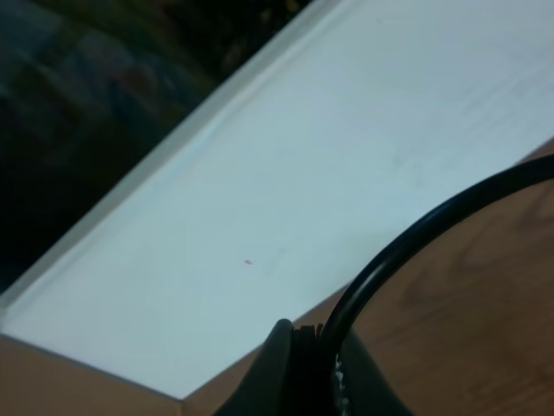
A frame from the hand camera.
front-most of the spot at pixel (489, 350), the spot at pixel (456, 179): The spot at pixel (489, 350).
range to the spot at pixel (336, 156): 517 mm.
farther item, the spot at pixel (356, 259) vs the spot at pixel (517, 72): The spot at pixel (356, 259).
